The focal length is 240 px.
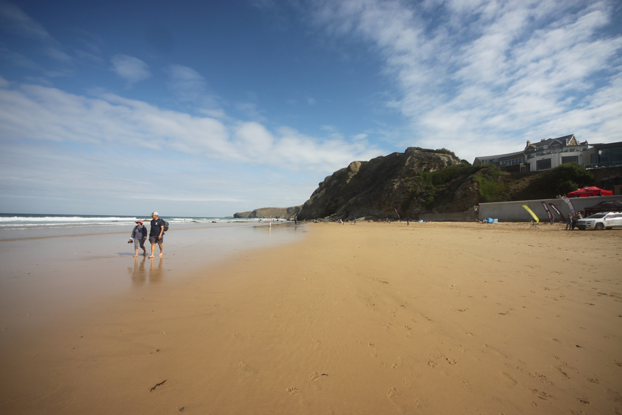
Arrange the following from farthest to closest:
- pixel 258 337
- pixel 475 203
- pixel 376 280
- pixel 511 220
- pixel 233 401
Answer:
pixel 475 203, pixel 511 220, pixel 376 280, pixel 258 337, pixel 233 401

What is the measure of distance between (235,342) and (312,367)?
1.23 m

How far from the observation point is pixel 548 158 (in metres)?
41.5

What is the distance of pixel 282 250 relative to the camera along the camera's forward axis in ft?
40.1

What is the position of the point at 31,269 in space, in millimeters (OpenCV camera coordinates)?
(-9418, 2076, 8094)

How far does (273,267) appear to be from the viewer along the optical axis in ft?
27.0

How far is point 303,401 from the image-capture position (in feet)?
7.93

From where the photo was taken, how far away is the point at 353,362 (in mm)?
3012

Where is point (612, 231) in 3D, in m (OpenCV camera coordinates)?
(18.74, 1.51, 14.93)

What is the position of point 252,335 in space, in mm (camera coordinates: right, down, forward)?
(-908, 1974, 3715)

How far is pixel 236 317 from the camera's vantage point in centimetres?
433

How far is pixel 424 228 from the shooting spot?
26578 mm

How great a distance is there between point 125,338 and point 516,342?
18.6 feet

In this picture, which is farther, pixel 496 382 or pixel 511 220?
pixel 511 220

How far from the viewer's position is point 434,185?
45.5 meters

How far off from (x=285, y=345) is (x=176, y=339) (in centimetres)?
165

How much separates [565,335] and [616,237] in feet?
49.8

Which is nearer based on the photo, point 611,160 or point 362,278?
point 362,278

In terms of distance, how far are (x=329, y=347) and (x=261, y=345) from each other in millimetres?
967

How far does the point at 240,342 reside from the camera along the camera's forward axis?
3500 mm

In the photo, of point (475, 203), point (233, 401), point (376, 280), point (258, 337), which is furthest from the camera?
point (475, 203)

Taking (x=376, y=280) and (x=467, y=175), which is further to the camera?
(x=467, y=175)

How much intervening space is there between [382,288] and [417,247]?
7.02m
